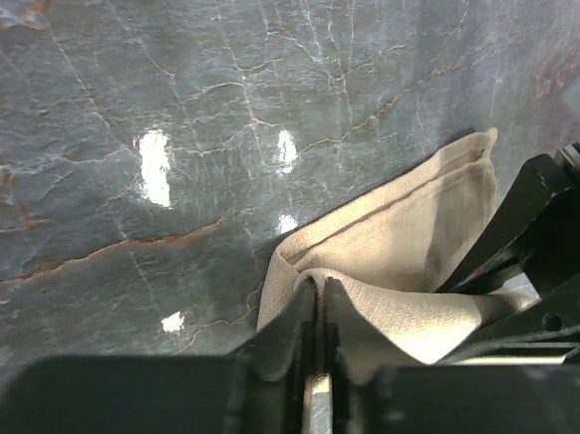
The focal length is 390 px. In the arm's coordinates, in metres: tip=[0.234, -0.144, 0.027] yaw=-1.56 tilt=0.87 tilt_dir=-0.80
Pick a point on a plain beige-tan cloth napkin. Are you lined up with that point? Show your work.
Plain beige-tan cloth napkin: at (393, 244)
Spot straight below the gripper: (287, 272)
Gap right in the image ≈ 0.068 m
Gap up in the image ≈ -0.004 m
Image right, in the arm's axes = (cos(yaw), sin(yaw)) = (cos(-1.56), sin(-1.56)) = (0.011, -1.000)
Image up, in the arm's axes = (-sin(yaw), cos(yaw)) = (1.000, 0.011)
Move = gap right × image right + gap up × image up = 0.068 × (0.011, -1.000) + (-0.004) × (1.000, 0.011) = (-0.003, -0.068) m
New position = tip + move = (0.234, -0.144) + (-0.003, -0.068) = (0.231, -0.212) m
Length of the move = √((-0.003)² + (-0.068)²) = 0.068 m
Lined up (within 0.02 m)? 0.068 ≥ 0.02, so no
